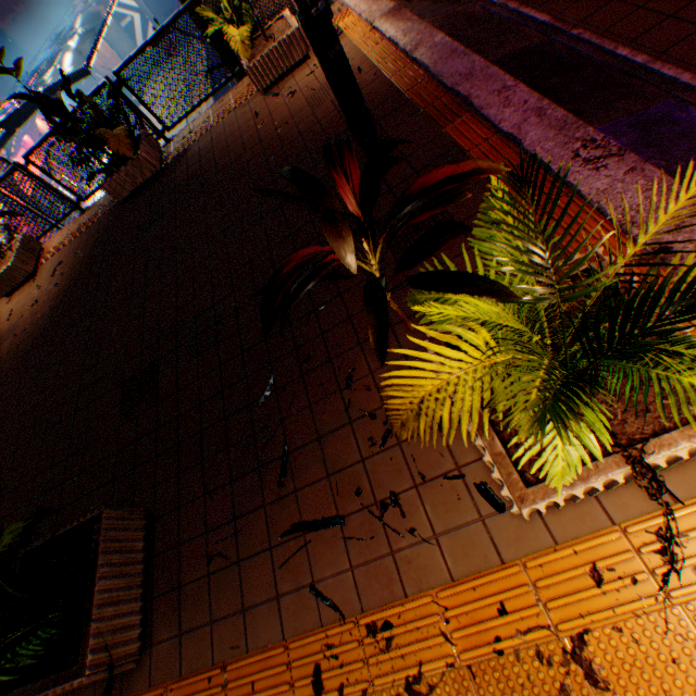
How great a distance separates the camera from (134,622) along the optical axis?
2545mm

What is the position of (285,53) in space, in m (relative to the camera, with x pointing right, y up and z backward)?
(-0.99, 4.64, -5.49)

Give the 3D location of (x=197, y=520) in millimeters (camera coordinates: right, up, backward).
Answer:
(-1236, -1414, -2855)

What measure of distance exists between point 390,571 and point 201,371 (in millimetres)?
2597

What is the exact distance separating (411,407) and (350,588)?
1.39 metres

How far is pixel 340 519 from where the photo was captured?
2.33 m

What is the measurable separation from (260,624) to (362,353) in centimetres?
197

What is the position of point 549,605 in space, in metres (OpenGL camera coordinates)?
(0.98, -1.25, -1.69)

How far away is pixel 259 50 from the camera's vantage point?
18.8ft

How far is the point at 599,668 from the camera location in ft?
5.05

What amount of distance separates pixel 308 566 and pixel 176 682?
1.21 m

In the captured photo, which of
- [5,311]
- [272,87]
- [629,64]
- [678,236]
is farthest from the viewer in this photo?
[5,311]

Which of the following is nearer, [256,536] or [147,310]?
[256,536]

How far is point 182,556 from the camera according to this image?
9.11ft

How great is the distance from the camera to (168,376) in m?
3.84

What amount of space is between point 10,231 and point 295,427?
10268 millimetres

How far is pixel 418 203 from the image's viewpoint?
3.09 ft

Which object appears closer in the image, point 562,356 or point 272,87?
point 562,356

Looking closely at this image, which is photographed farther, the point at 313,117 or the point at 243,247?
the point at 313,117

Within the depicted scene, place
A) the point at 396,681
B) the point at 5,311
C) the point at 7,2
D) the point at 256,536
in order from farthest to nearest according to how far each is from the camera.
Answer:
the point at 7,2 → the point at 5,311 → the point at 256,536 → the point at 396,681

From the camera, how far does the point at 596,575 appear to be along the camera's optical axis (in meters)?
1.67

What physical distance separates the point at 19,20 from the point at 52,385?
49.3 meters

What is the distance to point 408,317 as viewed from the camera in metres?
2.77
